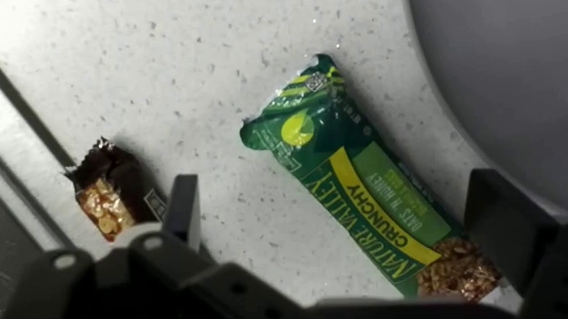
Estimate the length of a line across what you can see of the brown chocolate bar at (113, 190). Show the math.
Physical size ~ 3.2 cm
Endpoints: (83, 210), (142, 172)
Apparent size = sqrt((142 - 83)**2 + (210 - 172)**2) = 70 px
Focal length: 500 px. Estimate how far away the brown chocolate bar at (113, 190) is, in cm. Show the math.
Distance from the camera = focal length * physical size / apparent size = 500 * 3.2 / 70 = 22.9 cm
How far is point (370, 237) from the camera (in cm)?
21.2
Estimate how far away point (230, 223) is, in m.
0.25
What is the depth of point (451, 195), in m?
0.23
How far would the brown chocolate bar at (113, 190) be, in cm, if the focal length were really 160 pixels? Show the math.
Distance from the camera = focal length * physical size / apparent size = 160 * 3.2 / 70 = 7.3 cm
